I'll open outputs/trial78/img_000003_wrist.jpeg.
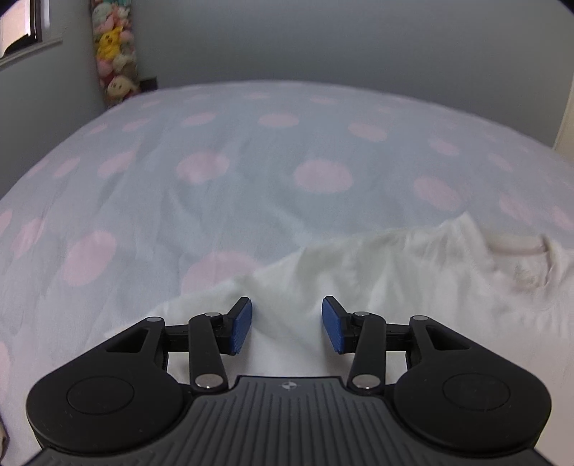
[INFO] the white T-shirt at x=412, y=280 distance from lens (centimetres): 19
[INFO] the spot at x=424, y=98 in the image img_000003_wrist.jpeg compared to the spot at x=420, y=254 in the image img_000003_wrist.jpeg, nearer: spot at x=420, y=254 in the image img_000003_wrist.jpeg
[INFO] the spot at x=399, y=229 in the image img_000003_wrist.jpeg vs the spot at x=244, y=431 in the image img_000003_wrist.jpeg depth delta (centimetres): 18
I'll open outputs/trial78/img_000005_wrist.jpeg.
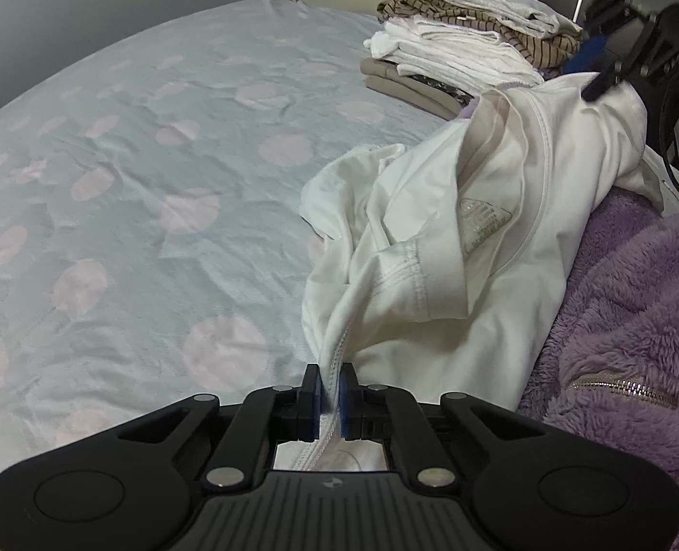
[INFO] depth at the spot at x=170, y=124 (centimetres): 43
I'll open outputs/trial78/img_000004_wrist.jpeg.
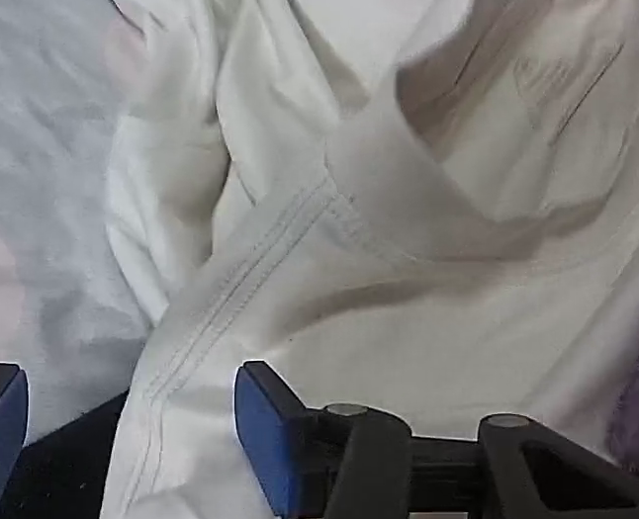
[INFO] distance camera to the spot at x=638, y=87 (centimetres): 24
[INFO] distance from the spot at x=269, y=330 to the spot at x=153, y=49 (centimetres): 12
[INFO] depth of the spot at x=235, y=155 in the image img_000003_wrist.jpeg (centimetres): 33
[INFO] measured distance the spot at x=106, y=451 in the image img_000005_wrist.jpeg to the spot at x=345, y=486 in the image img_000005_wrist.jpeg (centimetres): 5
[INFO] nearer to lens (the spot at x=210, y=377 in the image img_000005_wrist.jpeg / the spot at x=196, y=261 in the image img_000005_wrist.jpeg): spot at x=210, y=377 in the image img_000005_wrist.jpeg
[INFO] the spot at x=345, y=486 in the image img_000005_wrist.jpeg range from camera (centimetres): 6
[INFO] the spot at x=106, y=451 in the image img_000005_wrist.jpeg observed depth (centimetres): 6
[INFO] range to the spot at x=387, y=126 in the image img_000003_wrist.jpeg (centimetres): 44
